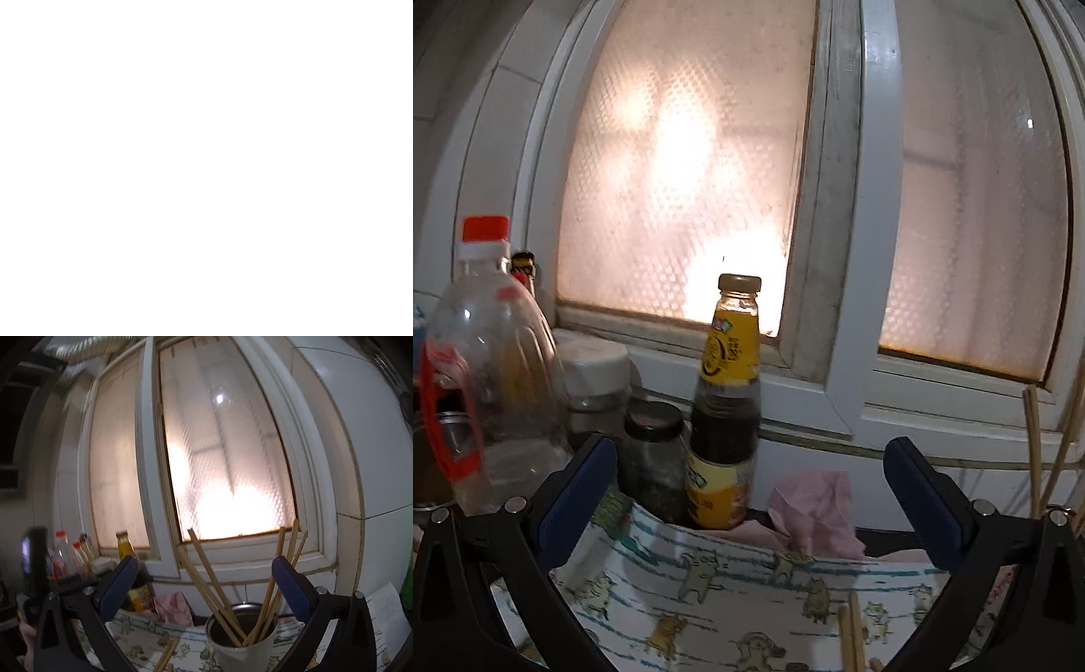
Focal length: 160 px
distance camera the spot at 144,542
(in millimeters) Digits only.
422
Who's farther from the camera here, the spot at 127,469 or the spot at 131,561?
spot at 127,469
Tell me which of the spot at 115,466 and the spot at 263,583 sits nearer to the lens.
spot at 263,583
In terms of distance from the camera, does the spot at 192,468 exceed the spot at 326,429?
yes
